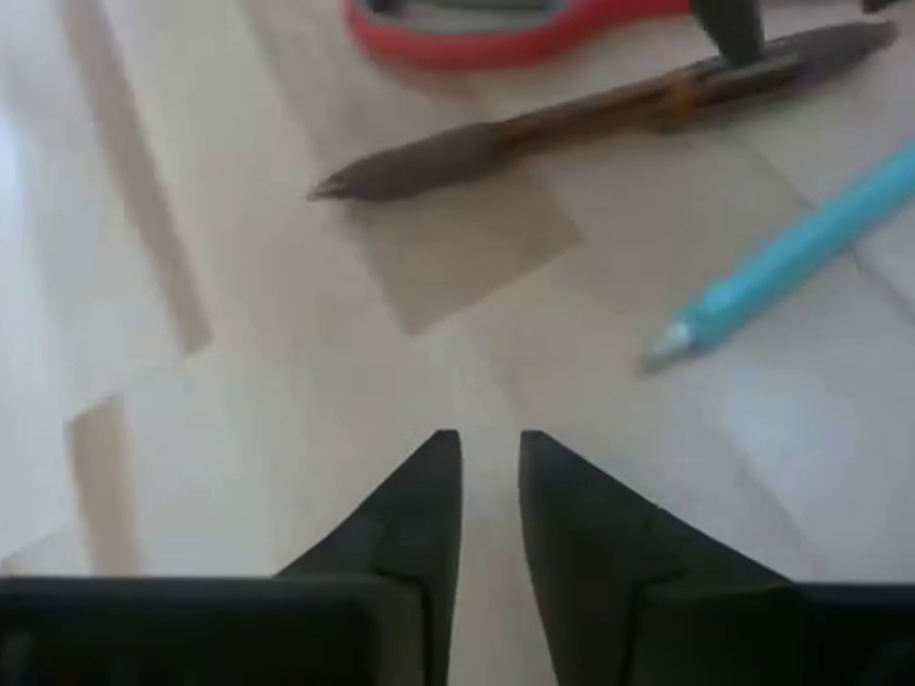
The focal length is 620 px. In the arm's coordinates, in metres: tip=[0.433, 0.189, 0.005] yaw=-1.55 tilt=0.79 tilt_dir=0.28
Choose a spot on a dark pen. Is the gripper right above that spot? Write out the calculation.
Dark pen: at (601, 122)
Where the gripper would land: (505, 473)
Offset right in the picture ≈ 0.028 m
Offset up in the picture ≈ 0.085 m
Picture right, in the arm's axes = (cos(yaw), sin(yaw)) = (cos(-1.55), sin(-1.55)) = (0.021, -1.000)
Picture up, in the arm's axes = (-sin(yaw), cos(yaw)) = (1.000, 0.021)
Move = offset right × picture right + offset up × picture up = 0.028 × (0.021, -1.000) + 0.085 × (1.000, 0.021) = (0.086, -0.026) m
New position = tip + move = (0.433, 0.189) + (0.086, -0.026) = (0.519, 0.163) m
Length of the move = √(0.086² + (-0.026)²) = 0.090 m
Lined up (within 0.02 m)? 0.090 ≥ 0.02, so no
